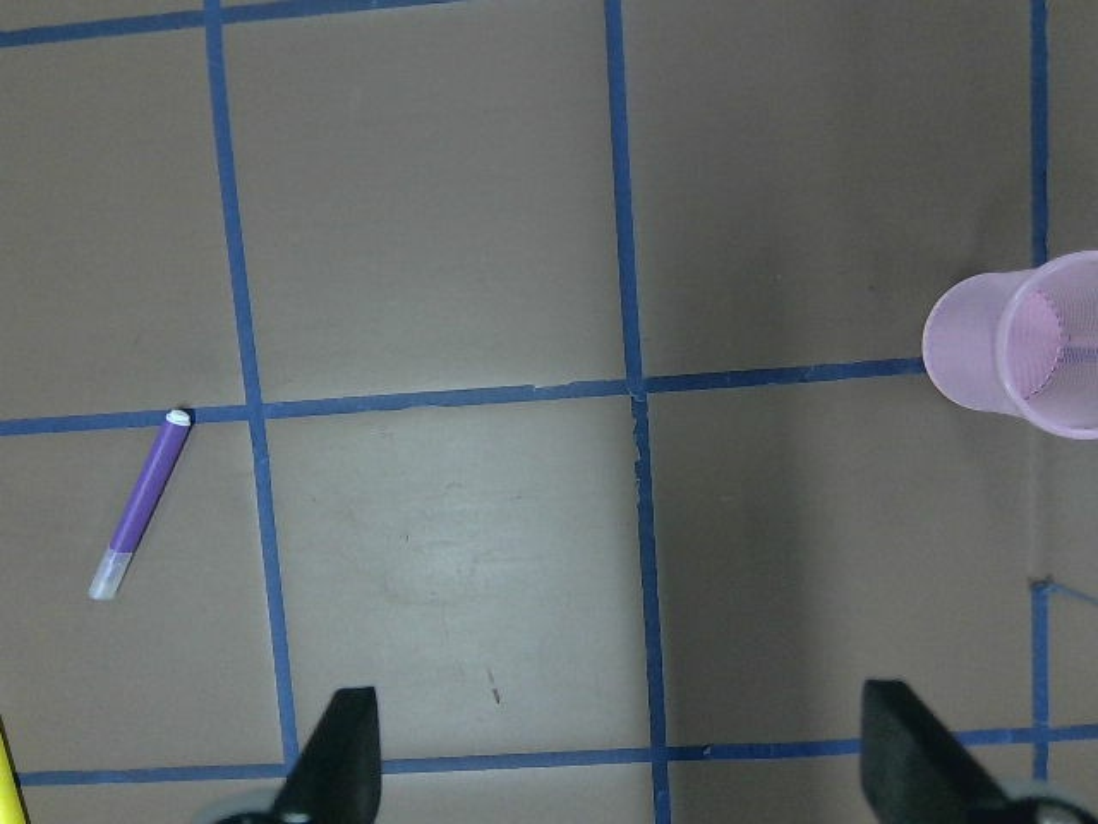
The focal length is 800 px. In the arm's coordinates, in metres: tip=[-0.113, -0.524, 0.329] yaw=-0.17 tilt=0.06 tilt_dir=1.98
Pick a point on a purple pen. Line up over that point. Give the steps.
Purple pen: pixel (158, 467)
Where the gripper would land: (596, 473)
Error right in the image: about -0.272 m
Error up in the image: about 0.011 m
Image right, in the arm's axes = (cos(yaw), sin(yaw)) = (cos(-0.17), sin(-0.17)) = (0.986, -0.169)
Image up, in the arm's axes = (-sin(yaw), cos(yaw)) = (0.169, 0.986)
Move = error right * image right + error up * image up = -0.272 * (0.986, -0.169) + 0.011 * (0.169, 0.986) = (-0.266, 0.057) m
New position = tip + move = (-0.113, -0.524) + (-0.266, 0.057) = (-0.379, -0.467) m
Distance to move = sqrt((-0.266)^2 + 0.057^2) = 0.272 m
Lined up already (within 0.02 m)? 0.272 >= 0.02, so no
